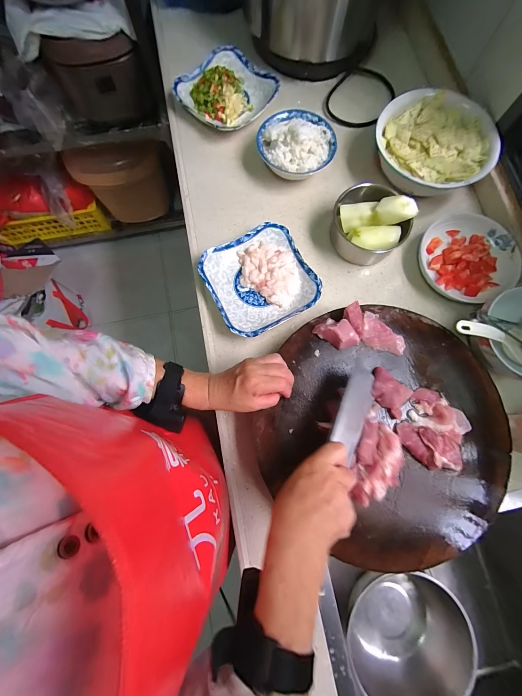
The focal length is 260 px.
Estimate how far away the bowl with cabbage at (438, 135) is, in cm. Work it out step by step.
Endpoints: (375, 140), (500, 140)
Actual size ≈ 24.6 cm
Size in pixels = 500 - 375 = 125 px
Distance = focal length · actual size / size in pixels = 260 · 24.6 / 125 = 51.2 cm
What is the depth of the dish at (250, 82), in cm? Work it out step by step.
Endpoints: (199, 66), (259, 116)
Actual size ≈ 16.6 cm
Size in pixels = √((259 - 199)² + (116 - 66)²) = 78 px
Distance = focal length · actual size / size in pixels = 260 · 16.6 / 78 = 55.3 cm
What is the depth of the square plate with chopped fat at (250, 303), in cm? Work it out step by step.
Endpoints: (214, 302), (301, 255)
Actual size ≈ 17.8 cm
Size in pixels = √((301 - 214)² + (302 - 255)²) = 99 px
Distance = focal length · actual size / size in pixels = 260 · 17.8 / 99 = 46.7 cm
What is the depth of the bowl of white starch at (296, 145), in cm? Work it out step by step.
Endpoints: (256, 145), (337, 145)
Actual size ≈ 15.6 cm
Size in pixels = 337 - 256 = 81 px
Distance = focal length · actual size / size in pixels = 260 · 15.6 / 81 = 50.1 cm
